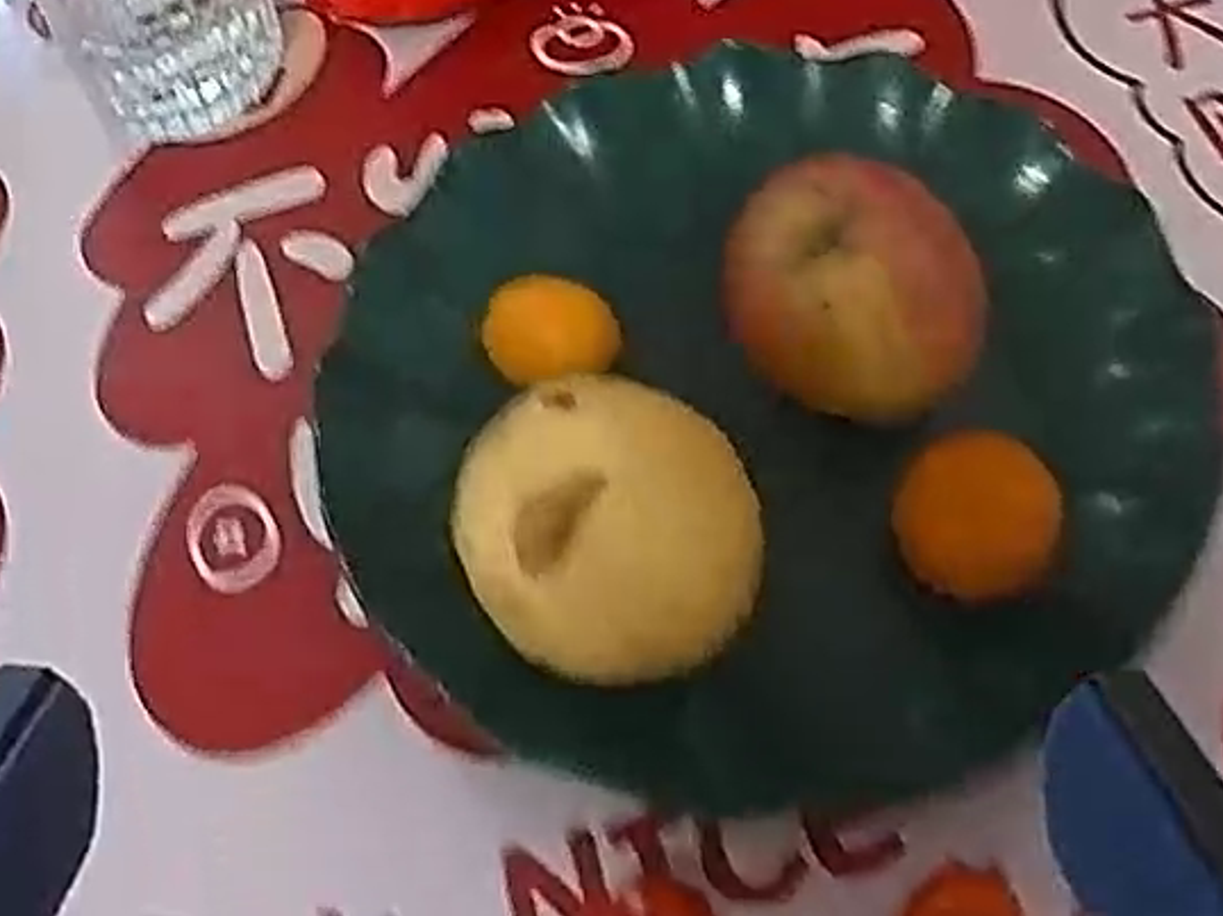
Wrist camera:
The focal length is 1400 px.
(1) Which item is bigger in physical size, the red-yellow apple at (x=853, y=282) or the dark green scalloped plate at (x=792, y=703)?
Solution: dark green scalloped plate
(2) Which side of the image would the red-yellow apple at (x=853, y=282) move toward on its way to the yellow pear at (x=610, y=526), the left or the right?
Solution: left
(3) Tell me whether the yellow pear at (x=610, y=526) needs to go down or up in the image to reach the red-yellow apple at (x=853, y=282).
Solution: up
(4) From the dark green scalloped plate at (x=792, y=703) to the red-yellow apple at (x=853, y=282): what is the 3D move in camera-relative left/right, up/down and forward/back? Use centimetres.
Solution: right by 1.5, up by 9.8, forward by 1.0
